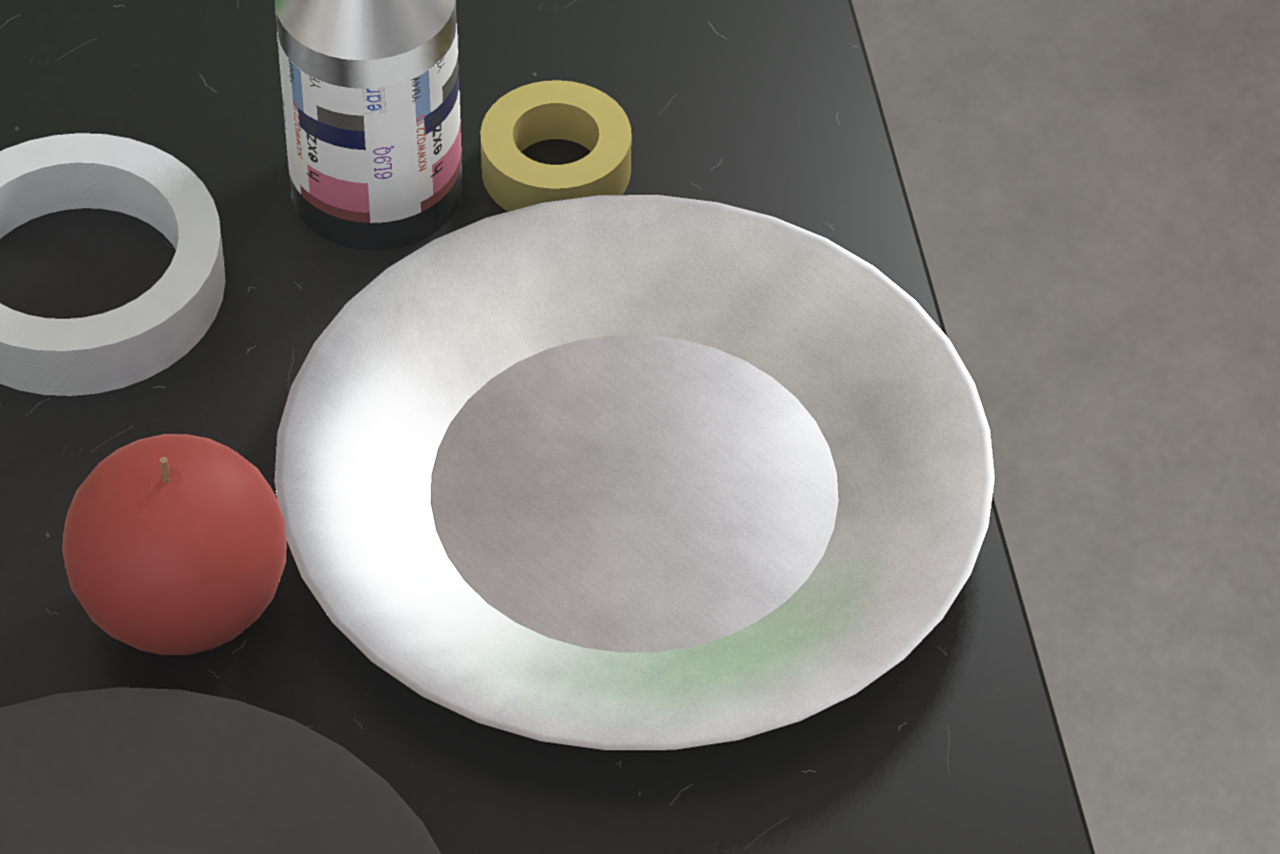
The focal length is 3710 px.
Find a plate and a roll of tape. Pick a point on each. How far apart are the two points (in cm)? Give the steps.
Plate: at (634, 472), depth ≈ 128.1 cm
Roll of tape: at (141, 322), depth ≈ 129.5 cm
Difference across the image ≈ 18.0 cm
Depth difference = 129.5 - 128.1 = 1.4 cm
Total distance = √(difference across the image² + depth difference²) = √(18.0² + 1.4²) = 18.1 cm
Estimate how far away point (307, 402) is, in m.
1.278
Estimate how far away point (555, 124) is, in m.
1.383
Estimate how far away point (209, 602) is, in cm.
119.2
